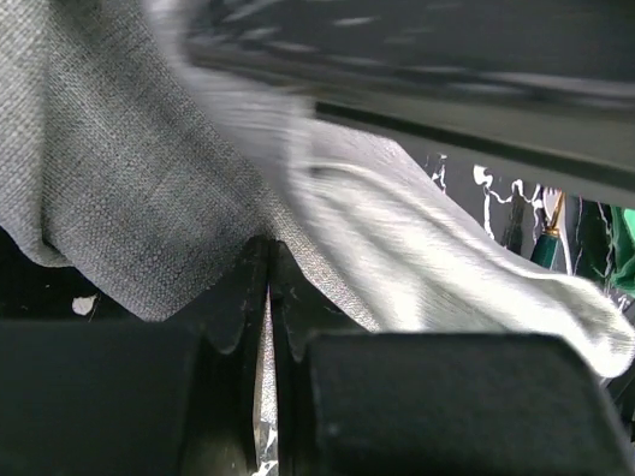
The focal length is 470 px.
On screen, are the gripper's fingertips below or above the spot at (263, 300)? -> Above.
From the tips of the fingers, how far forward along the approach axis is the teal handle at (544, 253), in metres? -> 0.058 meters.
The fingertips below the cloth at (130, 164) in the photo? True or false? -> True.
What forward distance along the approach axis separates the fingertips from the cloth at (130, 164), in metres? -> 0.006 meters.
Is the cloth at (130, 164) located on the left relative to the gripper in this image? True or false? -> True.
